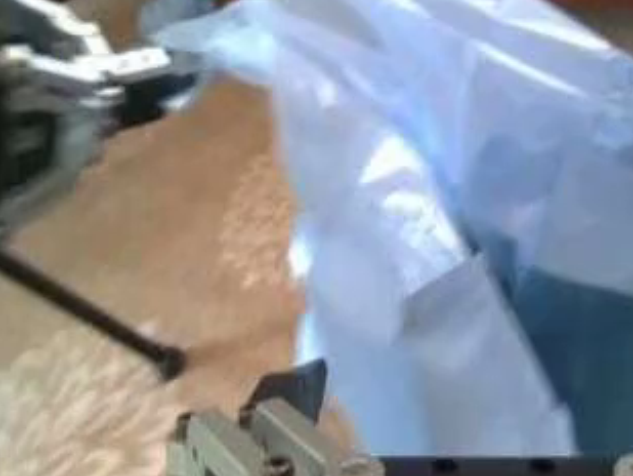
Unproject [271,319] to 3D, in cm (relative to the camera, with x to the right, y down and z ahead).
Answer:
(-4.9, 7.1, 83.0)

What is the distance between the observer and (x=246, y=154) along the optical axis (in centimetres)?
110.2

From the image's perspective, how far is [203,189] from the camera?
108.4 centimetres

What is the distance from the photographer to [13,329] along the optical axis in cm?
104.6

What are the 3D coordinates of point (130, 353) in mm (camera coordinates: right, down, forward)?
(-223, 105, 894)

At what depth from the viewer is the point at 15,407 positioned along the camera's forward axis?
3.031ft

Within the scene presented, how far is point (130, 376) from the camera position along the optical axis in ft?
2.84

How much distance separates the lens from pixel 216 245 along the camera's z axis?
97.7 centimetres

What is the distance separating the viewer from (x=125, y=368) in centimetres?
88.2

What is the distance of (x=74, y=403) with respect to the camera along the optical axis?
876 mm

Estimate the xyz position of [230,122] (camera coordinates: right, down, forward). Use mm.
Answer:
(-143, -153, 1199)

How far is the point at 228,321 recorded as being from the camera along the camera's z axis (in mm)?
861
